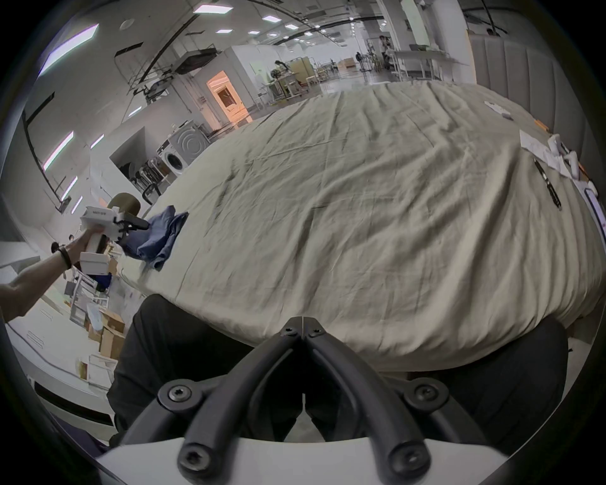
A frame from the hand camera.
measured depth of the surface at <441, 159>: 0.204 m
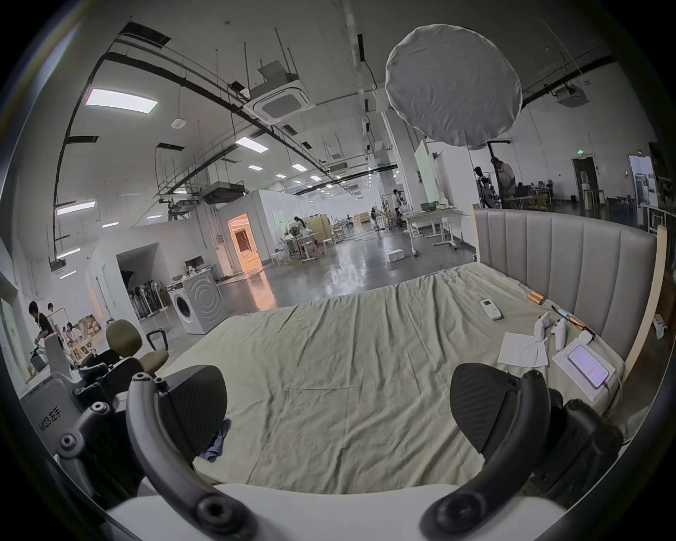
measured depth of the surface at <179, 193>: 5.305 m
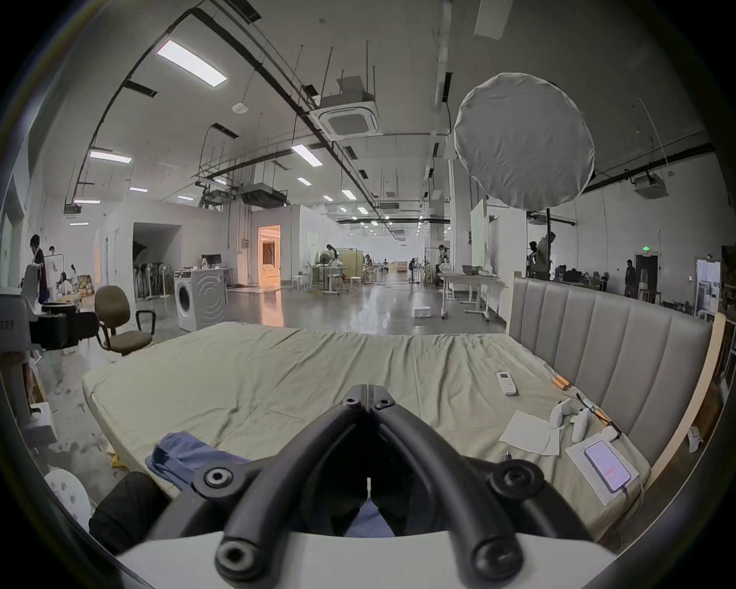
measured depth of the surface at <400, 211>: 8.081 m
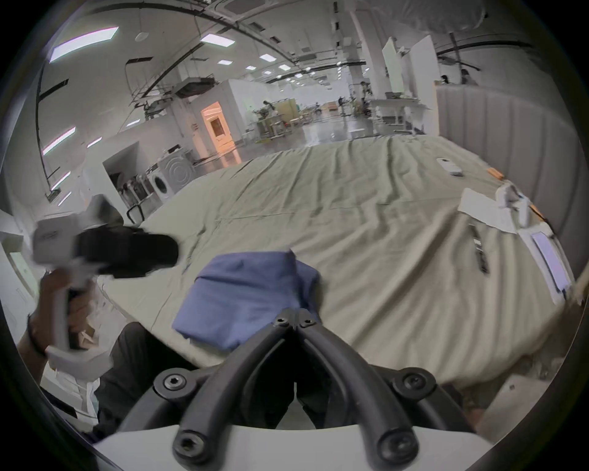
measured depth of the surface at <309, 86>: 5.391 m
